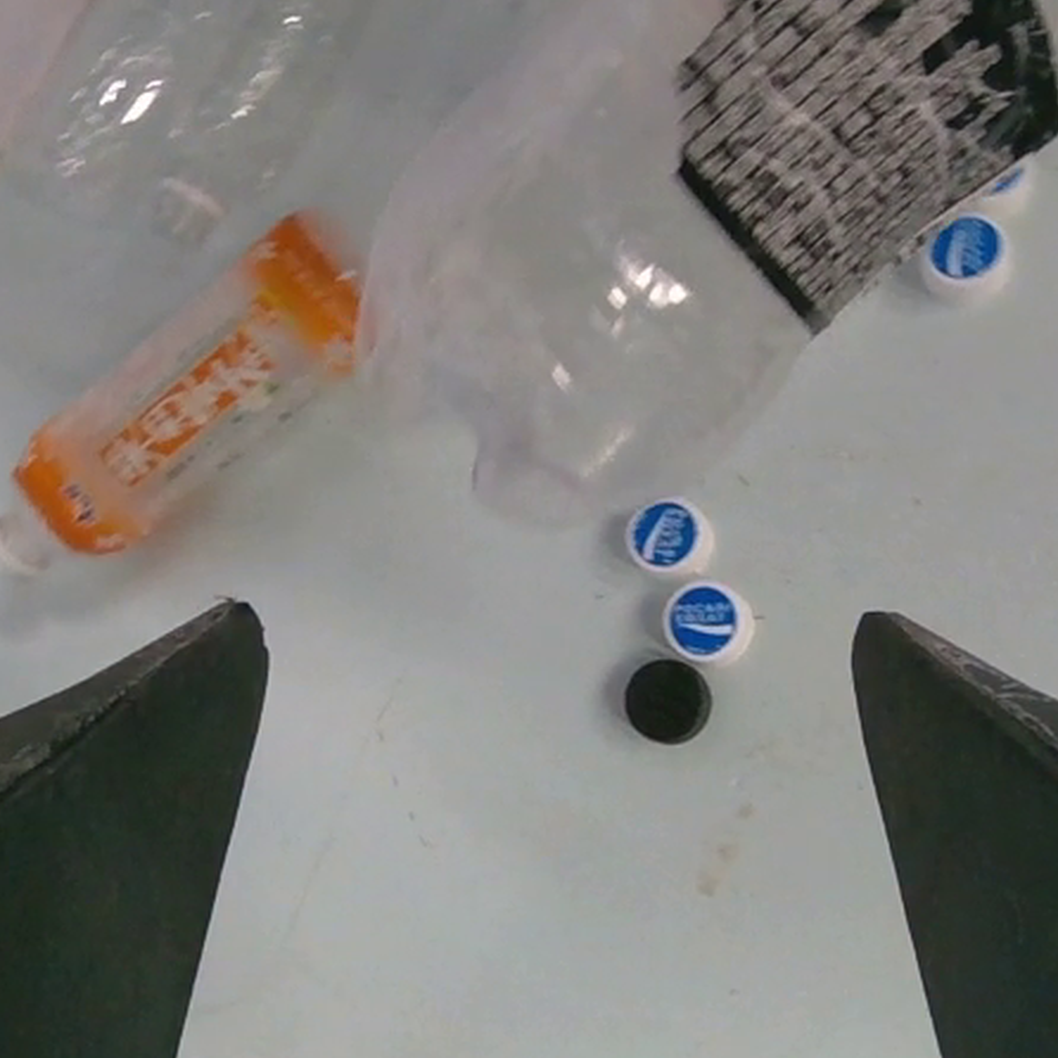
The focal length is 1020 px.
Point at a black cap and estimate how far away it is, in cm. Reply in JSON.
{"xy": [667, 696], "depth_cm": 36.2}
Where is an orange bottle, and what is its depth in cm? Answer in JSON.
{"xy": [221, 375], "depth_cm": 41.5}
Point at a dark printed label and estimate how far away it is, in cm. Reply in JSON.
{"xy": [871, 96], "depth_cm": 11.1}
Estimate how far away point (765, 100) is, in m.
0.111
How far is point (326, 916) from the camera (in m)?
0.398
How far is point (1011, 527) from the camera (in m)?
0.346
